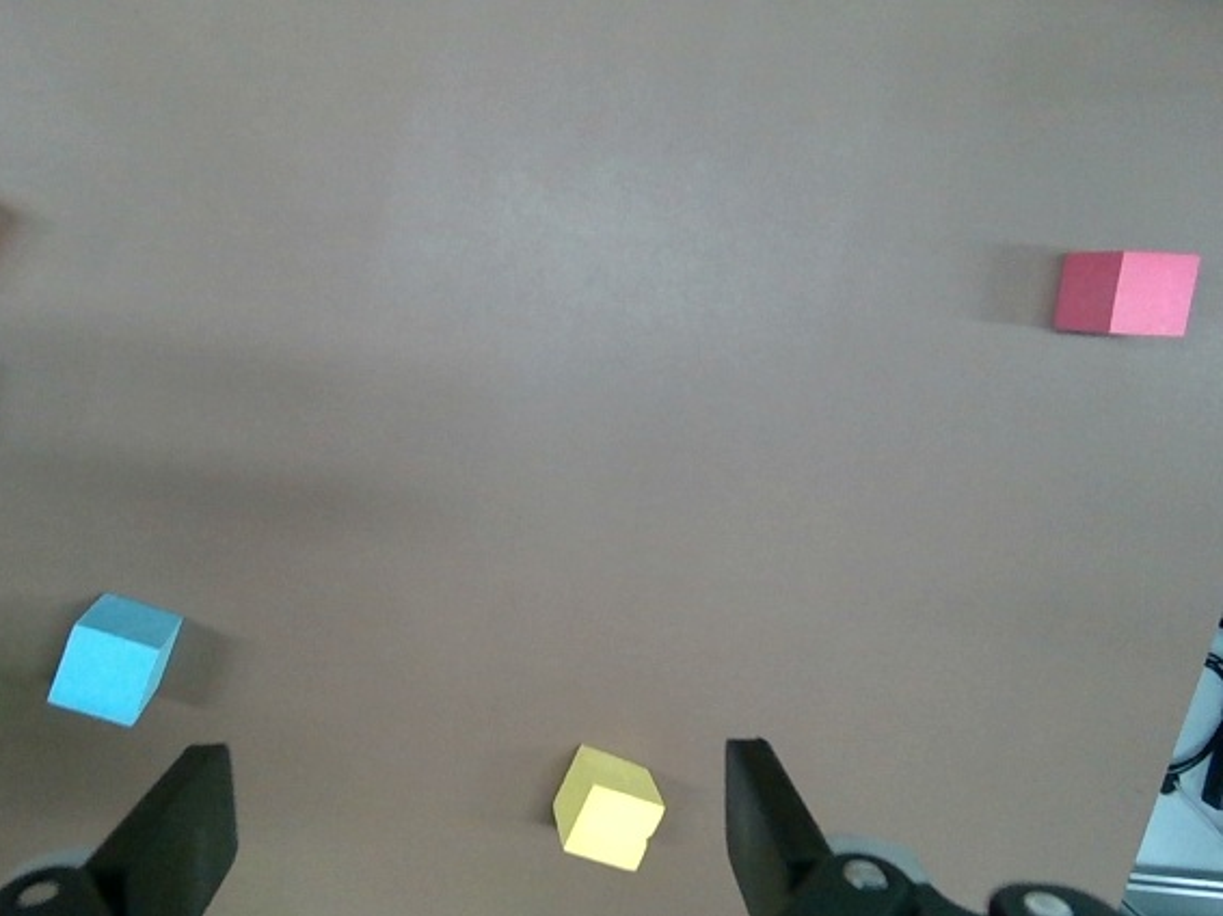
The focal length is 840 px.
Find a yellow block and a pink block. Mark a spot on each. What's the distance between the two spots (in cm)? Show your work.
Yellow block: pixel (610, 809), depth ~ 63.4 cm
Pink block: pixel (1116, 294), depth ~ 60.1 cm
Difference across the image ~ 53.0 cm
Depth difference = 63.4 - 60.1 = 3.3 cm
Distance = sqrt(difference across the image**2 + depth difference**2) = sqrt(53.0**2 + 3.3**2) = 53.1 cm
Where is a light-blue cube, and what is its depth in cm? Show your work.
Location: (122, 642)
Edge pixels: (95, 717), (135, 600)
Apparent size = sqrt((135 - 95)**2 + (717 - 600)**2) = 124 px
Real size ~ 8.4 cm
Depth = focal length * real size / apparent size = 840 * 8.4 / 124 = 56.9 cm
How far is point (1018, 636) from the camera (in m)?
0.711
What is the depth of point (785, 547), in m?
0.671
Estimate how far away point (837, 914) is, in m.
0.097
